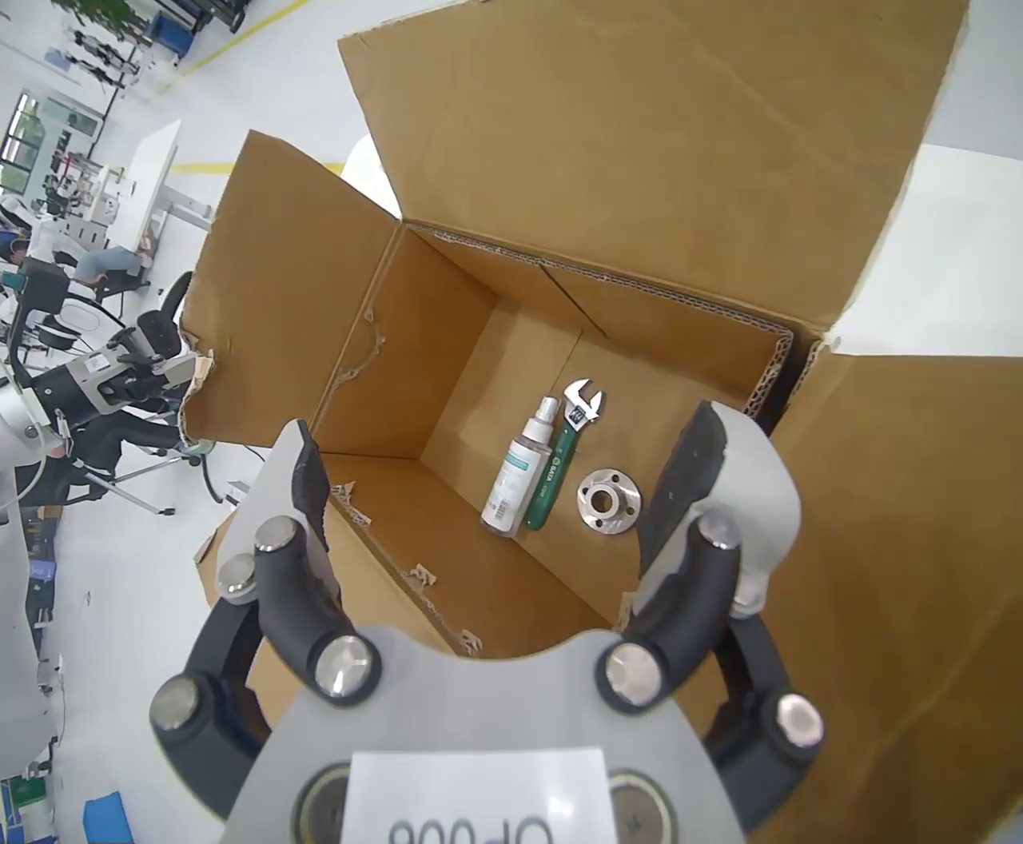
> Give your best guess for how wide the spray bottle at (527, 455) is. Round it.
approx. 4 centimeters
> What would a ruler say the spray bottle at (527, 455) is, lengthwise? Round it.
approx. 14 centimeters
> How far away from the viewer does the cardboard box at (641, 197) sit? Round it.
approx. 17 centimeters
